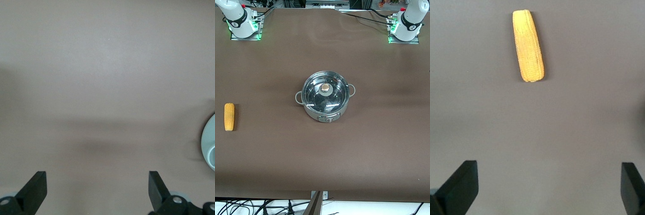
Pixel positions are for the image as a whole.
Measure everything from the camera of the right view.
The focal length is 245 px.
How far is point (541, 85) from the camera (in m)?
0.57
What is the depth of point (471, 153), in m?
0.61
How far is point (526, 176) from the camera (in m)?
0.63
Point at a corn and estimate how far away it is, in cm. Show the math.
Position in the image: (528, 45)
Endpoints: (520, 10), (534, 81)
Span in the image = sqrt((534 - 520)^2 + (81 - 10)^2) = 72 px
Physical span ≈ 15.1 cm
Distance = focal length * physical span / span in the image = 245 * 15.1 / 72 = 51.4 cm
